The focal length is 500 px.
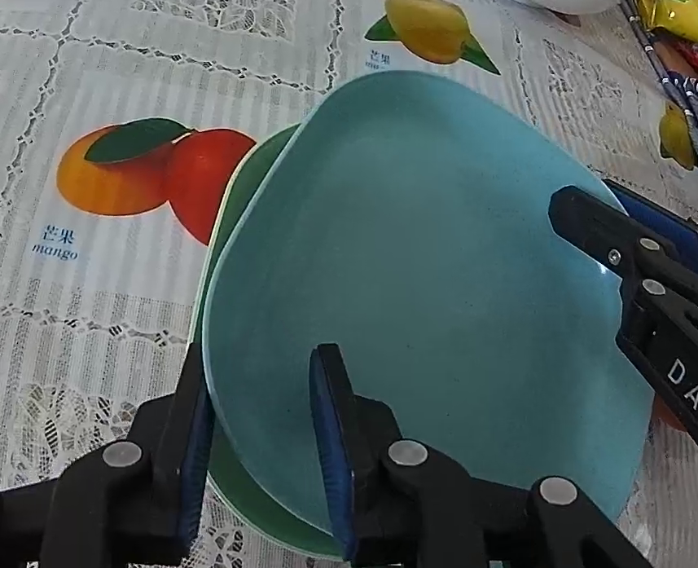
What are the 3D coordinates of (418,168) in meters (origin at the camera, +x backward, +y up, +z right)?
(-0.154, 0.036, 0.022)

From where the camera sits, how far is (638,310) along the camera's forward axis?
0.112 meters

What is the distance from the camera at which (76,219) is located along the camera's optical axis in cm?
15.8

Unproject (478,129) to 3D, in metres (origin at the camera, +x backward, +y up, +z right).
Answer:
(-0.162, 0.051, 0.046)

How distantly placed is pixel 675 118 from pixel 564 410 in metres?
0.334

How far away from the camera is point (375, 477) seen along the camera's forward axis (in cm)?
7.7

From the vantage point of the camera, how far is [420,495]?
71 mm

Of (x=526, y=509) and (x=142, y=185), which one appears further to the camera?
(x=142, y=185)

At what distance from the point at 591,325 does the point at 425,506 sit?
4.58 inches

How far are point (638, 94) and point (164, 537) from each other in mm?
417

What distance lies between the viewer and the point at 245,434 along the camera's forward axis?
0.105m

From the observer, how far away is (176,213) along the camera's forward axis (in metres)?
0.174

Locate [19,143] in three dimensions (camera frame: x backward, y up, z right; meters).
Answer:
(-0.157, 0.053, -0.126)

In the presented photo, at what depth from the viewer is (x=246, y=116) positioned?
0.198 meters

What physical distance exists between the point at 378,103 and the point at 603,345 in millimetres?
111

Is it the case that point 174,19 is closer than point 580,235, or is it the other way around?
point 580,235

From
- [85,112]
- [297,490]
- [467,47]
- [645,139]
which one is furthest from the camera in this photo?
[645,139]

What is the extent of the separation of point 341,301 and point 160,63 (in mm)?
141

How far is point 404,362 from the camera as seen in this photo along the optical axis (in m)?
0.137

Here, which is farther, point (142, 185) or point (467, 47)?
point (467, 47)

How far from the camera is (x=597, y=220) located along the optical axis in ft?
0.489

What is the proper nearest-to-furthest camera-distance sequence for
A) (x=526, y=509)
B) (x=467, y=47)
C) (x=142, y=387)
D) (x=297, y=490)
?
(x=526, y=509), (x=297, y=490), (x=142, y=387), (x=467, y=47)

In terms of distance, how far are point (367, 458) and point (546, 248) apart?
11.1 centimetres
